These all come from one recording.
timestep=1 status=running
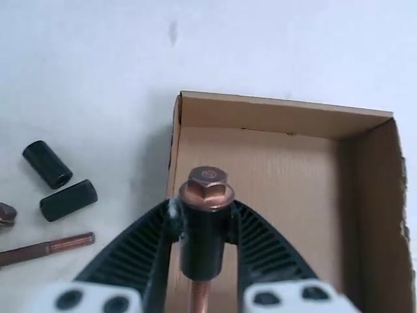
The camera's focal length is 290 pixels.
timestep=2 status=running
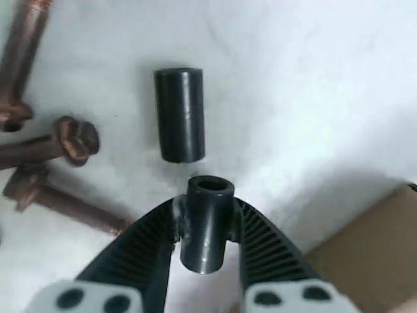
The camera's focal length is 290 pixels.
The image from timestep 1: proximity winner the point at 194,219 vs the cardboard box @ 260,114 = point at 194,219
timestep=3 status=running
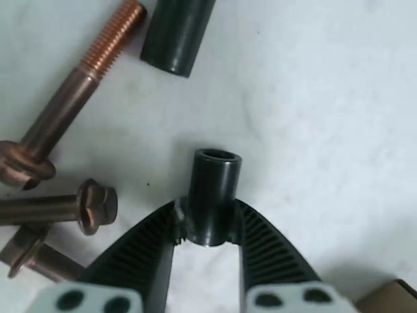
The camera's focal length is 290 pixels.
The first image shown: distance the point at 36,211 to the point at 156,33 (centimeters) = 18
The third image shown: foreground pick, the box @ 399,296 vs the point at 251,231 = point at 251,231
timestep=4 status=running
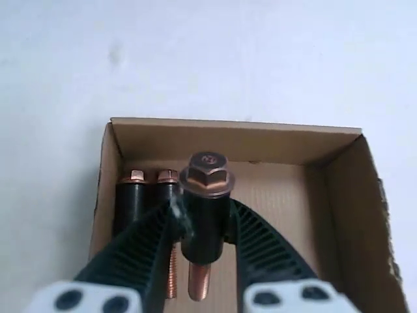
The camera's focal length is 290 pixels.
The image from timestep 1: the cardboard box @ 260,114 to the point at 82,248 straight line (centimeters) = 16
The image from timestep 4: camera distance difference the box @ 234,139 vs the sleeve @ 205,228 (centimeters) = 6
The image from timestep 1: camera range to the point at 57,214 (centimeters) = 21
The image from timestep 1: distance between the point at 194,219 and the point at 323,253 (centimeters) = 16
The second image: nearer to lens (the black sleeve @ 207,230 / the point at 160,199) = black sleeve @ 207,230
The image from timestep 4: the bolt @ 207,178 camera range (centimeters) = 11
